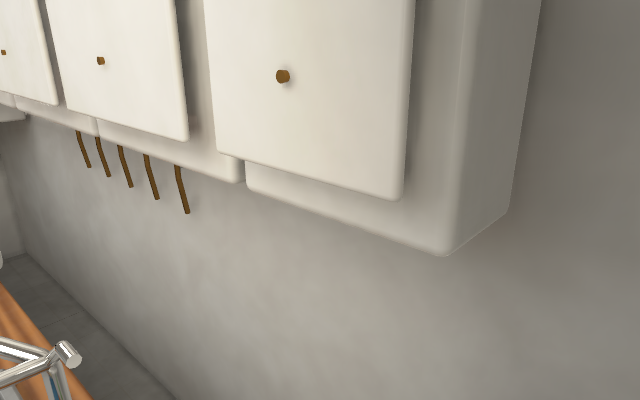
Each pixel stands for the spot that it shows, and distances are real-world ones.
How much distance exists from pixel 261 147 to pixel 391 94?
249mm

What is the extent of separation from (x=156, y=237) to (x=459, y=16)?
1740 mm

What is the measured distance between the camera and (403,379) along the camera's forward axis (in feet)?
3.759

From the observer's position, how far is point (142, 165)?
1.853 m

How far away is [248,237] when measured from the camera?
145.8 cm

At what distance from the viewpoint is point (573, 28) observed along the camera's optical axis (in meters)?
0.688

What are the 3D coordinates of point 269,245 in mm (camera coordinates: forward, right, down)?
(1390, -159, 144)

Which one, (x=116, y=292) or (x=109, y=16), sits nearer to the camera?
(x=109, y=16)

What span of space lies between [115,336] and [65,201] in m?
0.895

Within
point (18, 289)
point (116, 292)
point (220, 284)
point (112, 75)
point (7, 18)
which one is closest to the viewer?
point (112, 75)

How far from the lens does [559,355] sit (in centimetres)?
84.4

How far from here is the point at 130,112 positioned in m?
0.935

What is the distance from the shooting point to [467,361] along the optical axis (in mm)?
993

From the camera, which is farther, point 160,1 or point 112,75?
point 112,75

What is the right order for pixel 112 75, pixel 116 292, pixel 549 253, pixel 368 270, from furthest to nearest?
pixel 116 292, pixel 368 270, pixel 112 75, pixel 549 253

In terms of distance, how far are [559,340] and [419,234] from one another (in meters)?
0.445

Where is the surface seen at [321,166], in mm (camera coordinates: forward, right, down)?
(594, 2, -45)

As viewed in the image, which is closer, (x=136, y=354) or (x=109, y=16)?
(x=109, y=16)

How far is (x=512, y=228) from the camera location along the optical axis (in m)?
0.840

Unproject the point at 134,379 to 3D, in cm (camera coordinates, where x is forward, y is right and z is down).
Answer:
(244.5, -103.0, 99.6)

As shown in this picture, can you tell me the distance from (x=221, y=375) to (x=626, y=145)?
1708mm

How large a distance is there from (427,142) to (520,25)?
0.676ft

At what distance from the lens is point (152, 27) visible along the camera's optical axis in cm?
78.7
